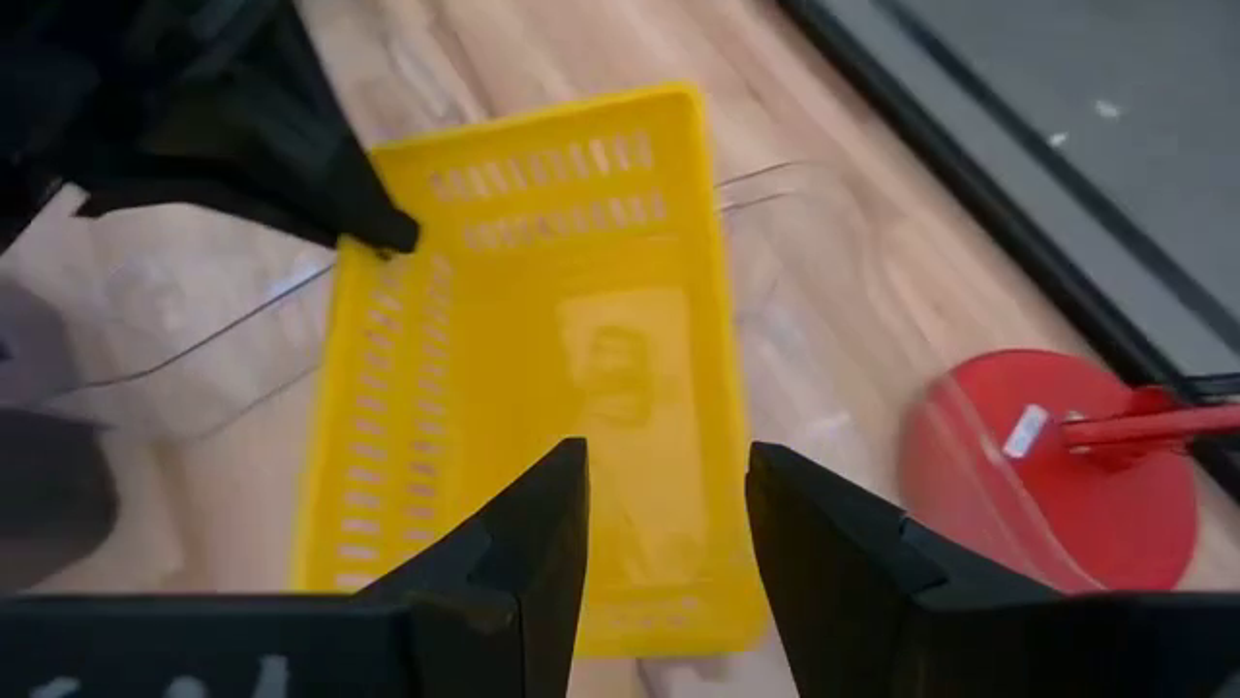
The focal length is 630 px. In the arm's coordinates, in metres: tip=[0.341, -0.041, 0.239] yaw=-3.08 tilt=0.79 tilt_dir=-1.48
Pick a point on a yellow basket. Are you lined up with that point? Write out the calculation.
Yellow basket: at (531, 336)
Spot straight below the gripper: (650, 585)
Gap right in the image ≈ -0.047 m
Gap up in the image ≈ 0.077 m
Image right, in the arm's axes = (cos(yaw), sin(yaw)) = (cos(-3.08), sin(-3.08)) = (-0.998, -0.062)
Image up, in the arm's axes = (-sin(yaw), cos(yaw)) = (0.062, -0.998)
Move = gap right × image right + gap up × image up = -0.047 × (-0.998, -0.062) + 0.077 × (0.062, -0.998) = (0.052, -0.074) m
Goal = tip + move = (0.341, -0.041) + (0.052, -0.074) = (0.393, -0.115) m
Length of the move = √(0.052² + (-0.074)²) = 0.090 m
Lined up (within 0.02 m)? 0.090 ≥ 0.02, so no
